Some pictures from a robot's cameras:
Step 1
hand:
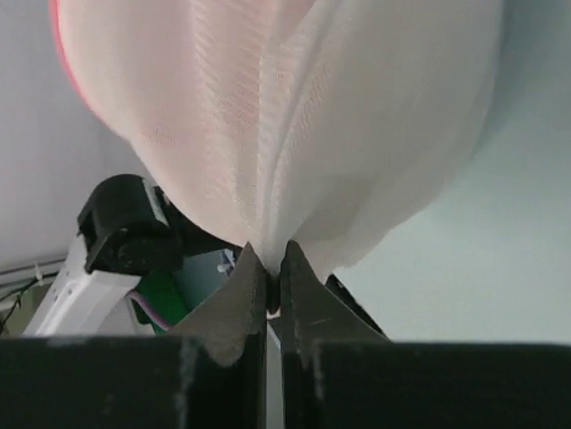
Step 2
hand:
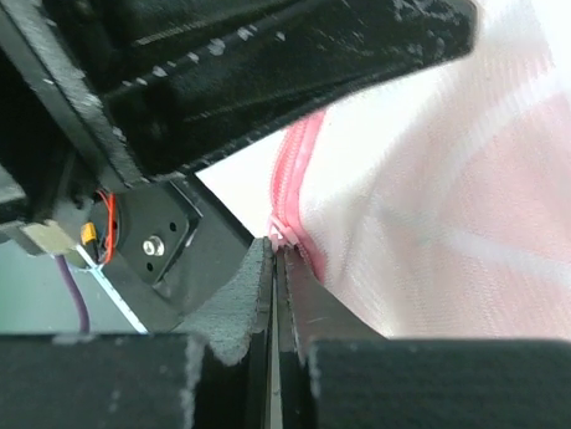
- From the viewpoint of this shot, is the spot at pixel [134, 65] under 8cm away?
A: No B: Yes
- A
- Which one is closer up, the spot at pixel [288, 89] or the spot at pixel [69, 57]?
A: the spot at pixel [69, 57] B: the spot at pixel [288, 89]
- A
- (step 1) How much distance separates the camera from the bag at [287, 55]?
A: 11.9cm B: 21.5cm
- A
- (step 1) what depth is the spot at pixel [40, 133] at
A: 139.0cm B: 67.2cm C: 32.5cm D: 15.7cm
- B
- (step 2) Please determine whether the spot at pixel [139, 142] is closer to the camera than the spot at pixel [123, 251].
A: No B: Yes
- B
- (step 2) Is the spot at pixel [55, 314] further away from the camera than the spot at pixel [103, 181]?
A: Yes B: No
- A
